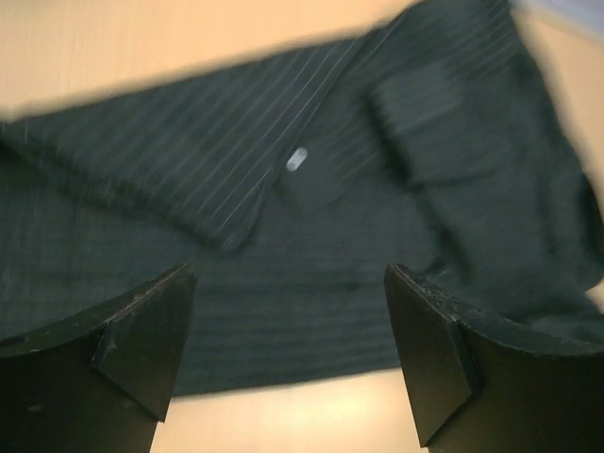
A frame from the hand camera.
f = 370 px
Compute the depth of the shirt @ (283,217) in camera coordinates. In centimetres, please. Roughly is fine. It's roughly 32 cm from the lens.
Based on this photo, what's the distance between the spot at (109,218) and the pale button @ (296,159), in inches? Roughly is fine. Somewhere around 6 in.
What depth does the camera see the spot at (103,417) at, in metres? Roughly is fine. 0.08 m, roughly.
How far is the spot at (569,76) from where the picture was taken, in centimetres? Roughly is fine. About 54 cm.
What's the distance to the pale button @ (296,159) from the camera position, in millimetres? About 329 mm.
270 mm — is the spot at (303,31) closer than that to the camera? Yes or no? no
